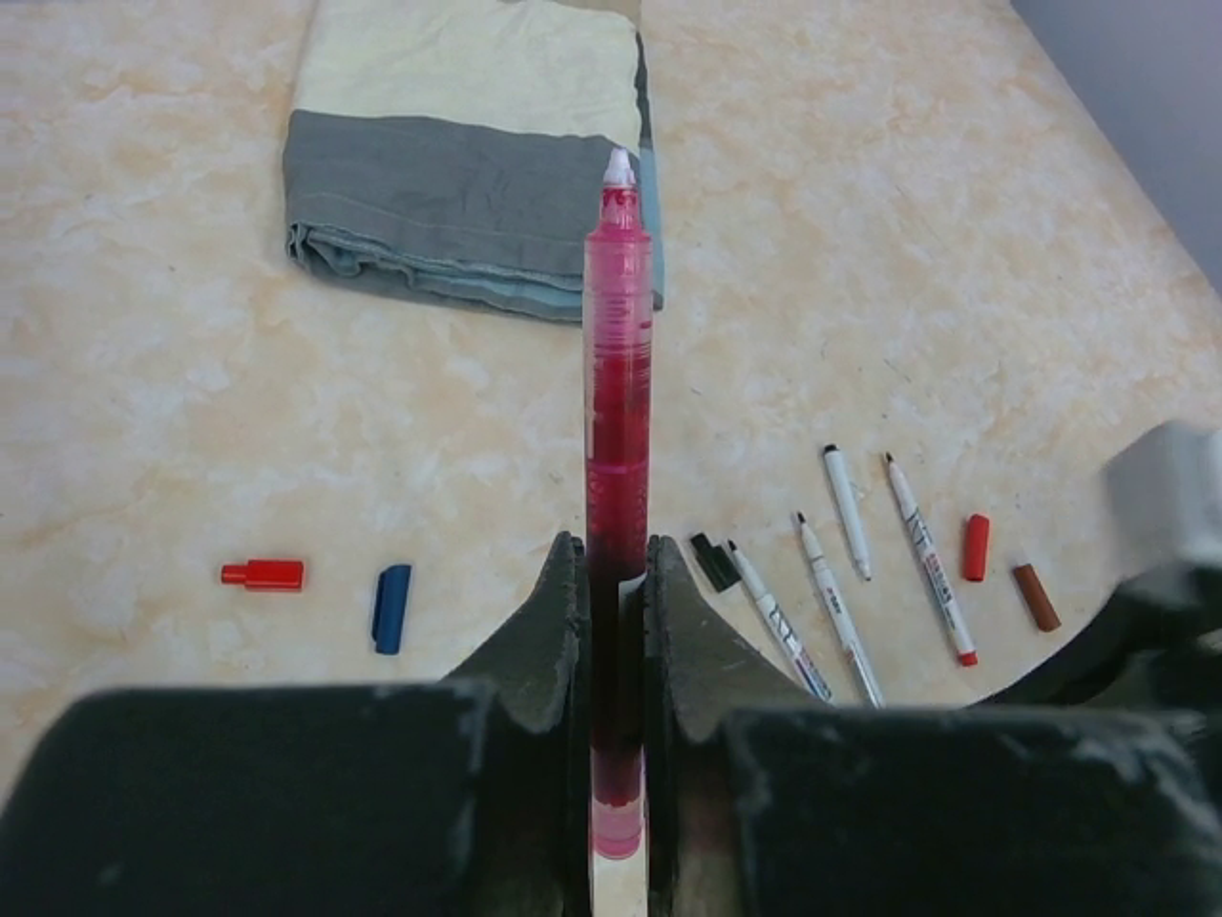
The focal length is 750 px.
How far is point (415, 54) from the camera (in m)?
0.45
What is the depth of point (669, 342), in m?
0.46
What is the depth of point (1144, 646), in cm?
22.5
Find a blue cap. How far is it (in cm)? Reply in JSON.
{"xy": [396, 577], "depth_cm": 35.4}
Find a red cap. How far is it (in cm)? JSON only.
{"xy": [978, 526], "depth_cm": 46.7}
